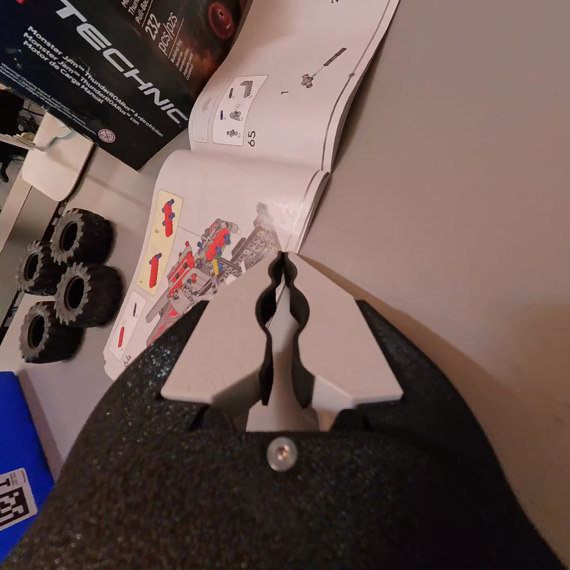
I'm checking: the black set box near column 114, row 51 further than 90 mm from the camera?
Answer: yes
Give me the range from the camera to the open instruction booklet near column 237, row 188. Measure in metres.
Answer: approx. 0.163 m
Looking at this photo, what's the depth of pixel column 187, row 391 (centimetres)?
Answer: approx. 6.6 cm
